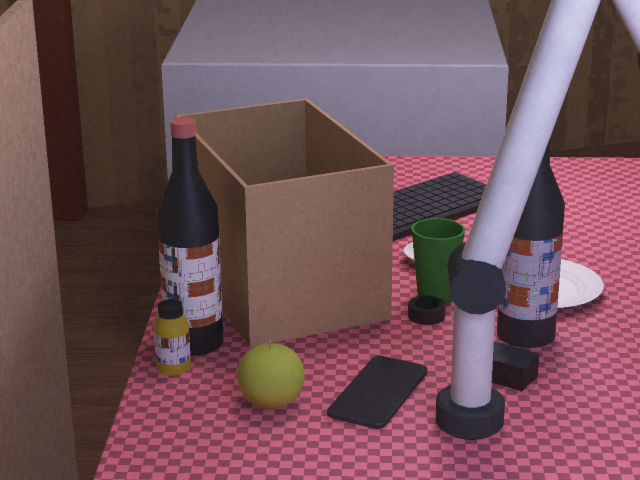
Depth to the cup at 435,254, please. Report lengths in m. Leave out the unit.
=> 1.77
I want to know how far pixel 36,117 is from the camera. Report lengths in m. Leave out the unit.
=> 2.31
For pixel 108,424 and pixel 518,192, whose distance to the camera is larger?
=> pixel 108,424
Please tell me the depth of the block at 514,366 as seen from the camera. Report lengths in m. Leave out the unit.
=> 1.59
Compute the depth difference, pixel 37,112 minus pixel 567,253. Report lengths in m. Leave out the unit.
=> 0.36
What depth does the camera see the phone at 377,392 at? Report lengths in m. Leave out the unit.
=> 1.58
What's the z-distance of pixel 261,349 from the camera? Report lengths in m. Leave out the unit.
=> 1.55
How far is the block at 514,366 from the cup at 435,254? Report lengths in m. Leave out the unit.
=> 0.24
